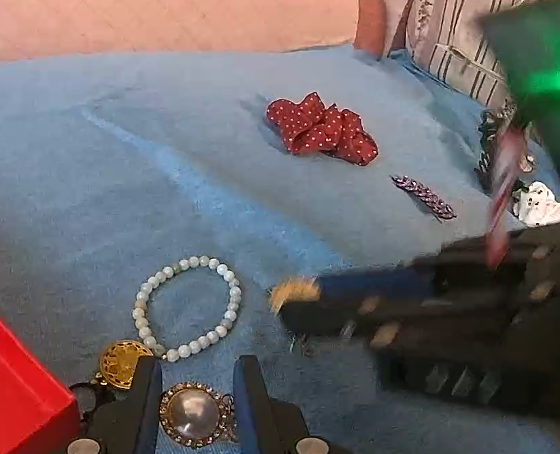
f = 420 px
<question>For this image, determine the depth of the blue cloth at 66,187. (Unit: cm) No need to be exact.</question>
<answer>24 cm.</answer>
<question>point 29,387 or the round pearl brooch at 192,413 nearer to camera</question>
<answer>The round pearl brooch at 192,413 is closer.</answer>
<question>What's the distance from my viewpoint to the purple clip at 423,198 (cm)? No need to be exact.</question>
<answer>Roughly 35 cm.</answer>
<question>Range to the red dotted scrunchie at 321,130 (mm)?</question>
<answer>The depth is 339 mm.</answer>
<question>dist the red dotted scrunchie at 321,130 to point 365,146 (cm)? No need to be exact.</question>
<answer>5 cm or so.</answer>
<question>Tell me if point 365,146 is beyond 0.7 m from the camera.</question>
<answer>No.</answer>
